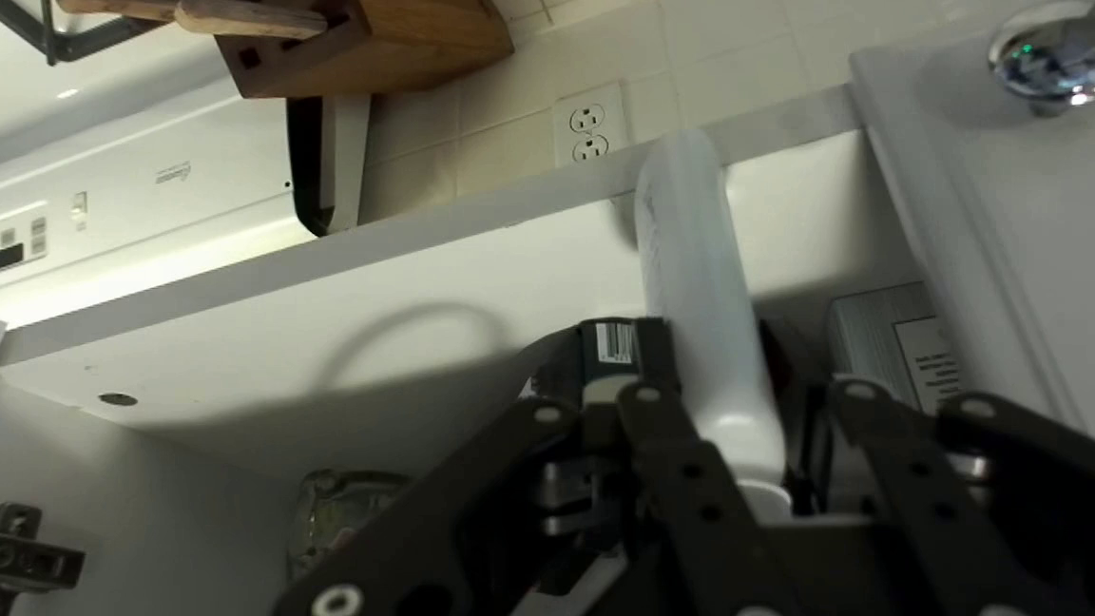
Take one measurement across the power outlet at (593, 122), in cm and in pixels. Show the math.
Actual span ≈ 6.9 cm
Edges: (554, 132), (626, 115)
Apparent span = √((626 − 554)² + (132 − 115)²) = 74 px
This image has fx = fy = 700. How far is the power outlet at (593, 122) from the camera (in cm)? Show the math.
Depth = focal length × actual span ÷ apparent span = 700 × 6.9 ÷ 74 = 65.3 cm
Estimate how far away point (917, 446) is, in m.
0.10
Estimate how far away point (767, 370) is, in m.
0.16
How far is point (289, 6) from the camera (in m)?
0.46
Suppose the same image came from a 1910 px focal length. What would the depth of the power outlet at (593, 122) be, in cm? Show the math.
Depth = focal length × actual span ÷ apparent span = 1910 × 6.9 ÷ 74 = 178.1 cm
